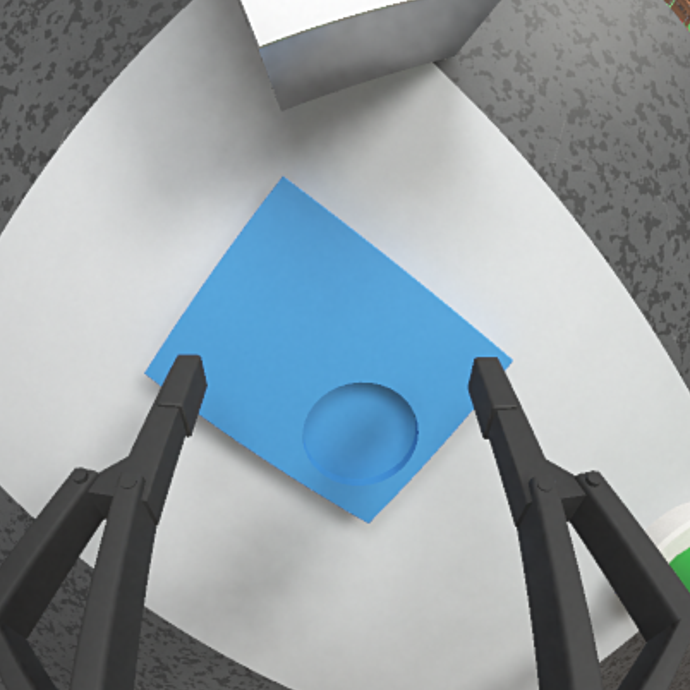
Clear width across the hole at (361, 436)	5.0 centimeters
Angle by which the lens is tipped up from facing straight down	15°
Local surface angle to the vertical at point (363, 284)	90°
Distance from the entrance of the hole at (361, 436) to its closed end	0.6 centimeters
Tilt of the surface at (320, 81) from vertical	0°
